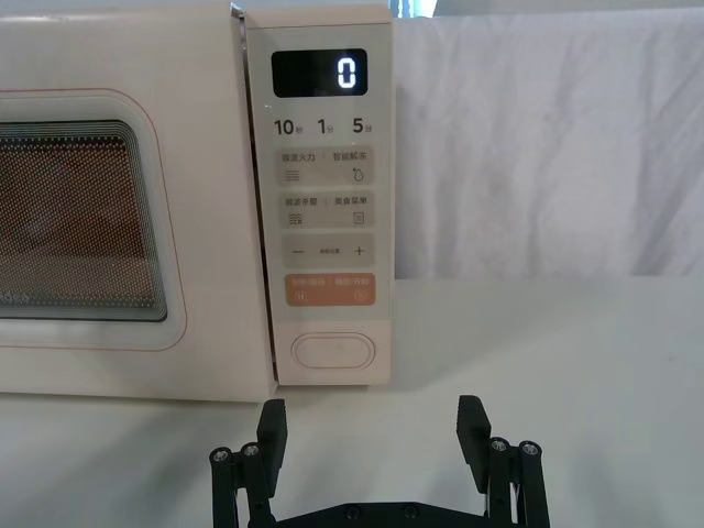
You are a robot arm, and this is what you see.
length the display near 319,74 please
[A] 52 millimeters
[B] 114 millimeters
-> A
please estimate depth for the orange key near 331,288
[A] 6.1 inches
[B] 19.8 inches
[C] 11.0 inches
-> C
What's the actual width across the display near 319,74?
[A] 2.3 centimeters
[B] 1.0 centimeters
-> A
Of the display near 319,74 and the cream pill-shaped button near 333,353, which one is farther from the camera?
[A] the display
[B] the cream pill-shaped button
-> B
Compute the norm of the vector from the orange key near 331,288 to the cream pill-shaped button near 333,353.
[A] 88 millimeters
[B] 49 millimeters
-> B
